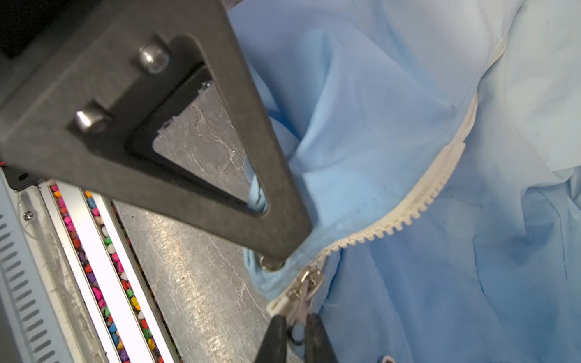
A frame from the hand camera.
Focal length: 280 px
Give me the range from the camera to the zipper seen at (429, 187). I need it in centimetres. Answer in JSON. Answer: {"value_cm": 9.6}
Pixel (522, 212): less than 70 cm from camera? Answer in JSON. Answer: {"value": true}
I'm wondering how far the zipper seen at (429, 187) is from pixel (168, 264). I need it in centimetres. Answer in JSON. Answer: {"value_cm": 30.0}
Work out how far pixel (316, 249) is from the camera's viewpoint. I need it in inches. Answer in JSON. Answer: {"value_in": 3.6}
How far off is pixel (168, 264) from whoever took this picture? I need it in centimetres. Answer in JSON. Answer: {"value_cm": 31.6}
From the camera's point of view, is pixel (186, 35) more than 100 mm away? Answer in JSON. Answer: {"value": false}
